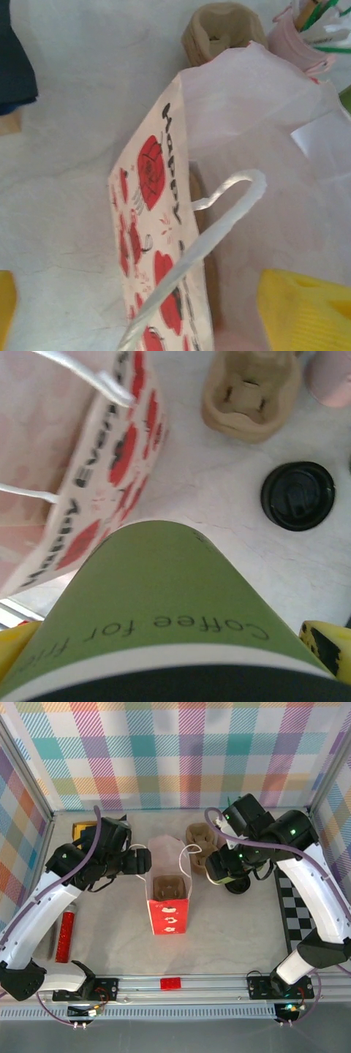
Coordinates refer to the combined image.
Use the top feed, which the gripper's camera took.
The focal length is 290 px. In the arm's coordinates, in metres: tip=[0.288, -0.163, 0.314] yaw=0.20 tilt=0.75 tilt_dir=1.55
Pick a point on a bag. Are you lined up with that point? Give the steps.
Bag: pixel (254, 109)
Spot straight below the gripper: (88, 265)
Offset right in the picture ~ 0.112 m
Offset up in the picture ~ 0.118 m
Picture right, in the arm's axes = (cos(yaw), sin(yaw)) = (cos(0.20), sin(0.20)) = (0.980, 0.199)
Picture up, in the arm's axes = (-sin(yaw), cos(yaw)) = (-0.199, 0.980)
Move = offset right * picture right + offset up * picture up = 0.112 * (0.980, 0.199) + 0.118 * (-0.199, 0.980) = (0.086, 0.138) m
Goal = tip + move = (0.288, -0.163) + (0.086, 0.138) = (0.374, -0.025) m
Distance to move = sqrt(0.086**2 + 0.138**2) = 0.163 m
Lined up (within 0.02 m)? 0.163 >= 0.02, so no
